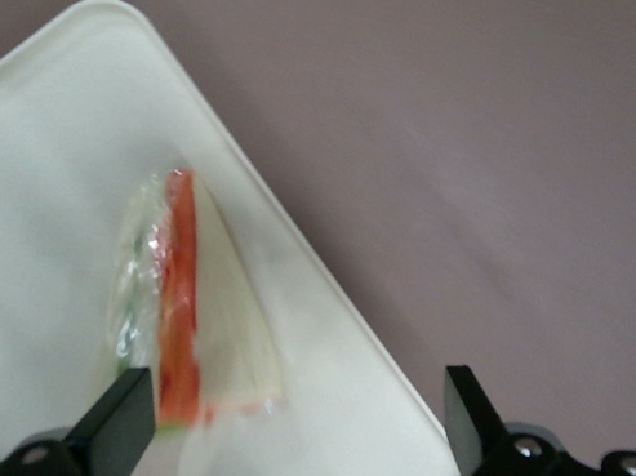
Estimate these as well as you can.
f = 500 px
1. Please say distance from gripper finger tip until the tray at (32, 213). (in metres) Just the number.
0.230
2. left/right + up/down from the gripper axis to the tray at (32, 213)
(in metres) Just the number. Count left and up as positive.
+0.174, +0.027
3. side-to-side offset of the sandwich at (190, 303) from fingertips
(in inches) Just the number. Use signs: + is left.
+2.6
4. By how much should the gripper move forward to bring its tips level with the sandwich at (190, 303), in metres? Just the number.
0.100
